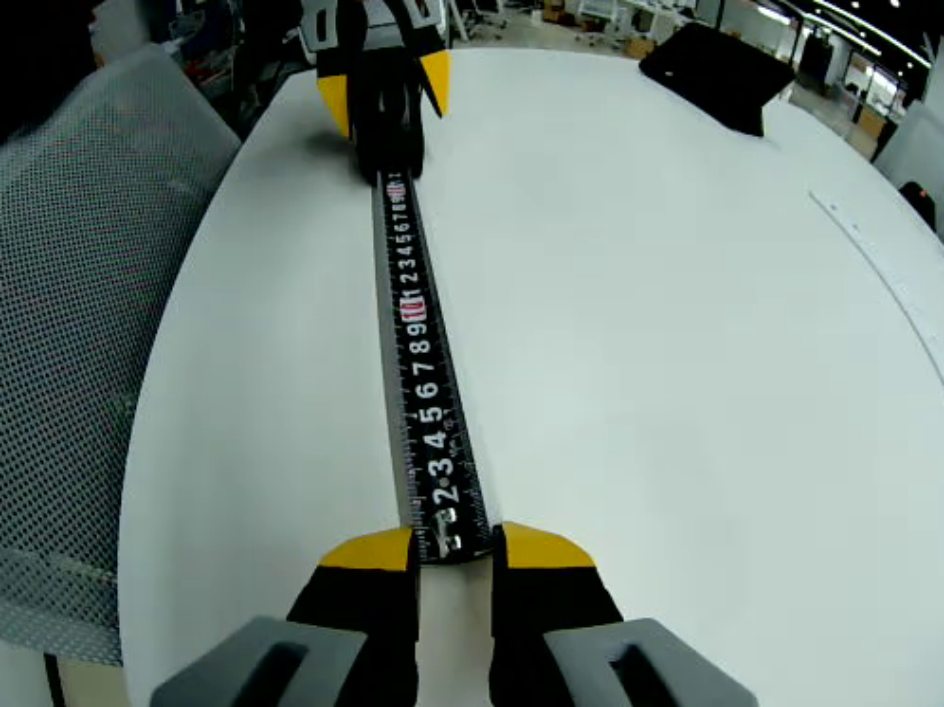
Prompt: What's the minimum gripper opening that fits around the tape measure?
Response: 2.8 cm

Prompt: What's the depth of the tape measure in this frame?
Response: 14.2 cm

